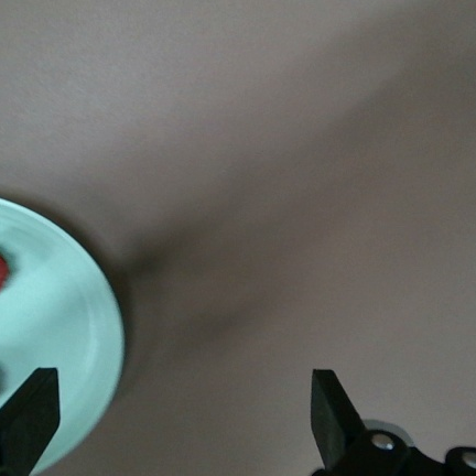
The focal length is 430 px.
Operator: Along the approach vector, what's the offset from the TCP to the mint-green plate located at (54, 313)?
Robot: 12.0 cm
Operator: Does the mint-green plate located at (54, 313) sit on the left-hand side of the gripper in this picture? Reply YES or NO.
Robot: YES
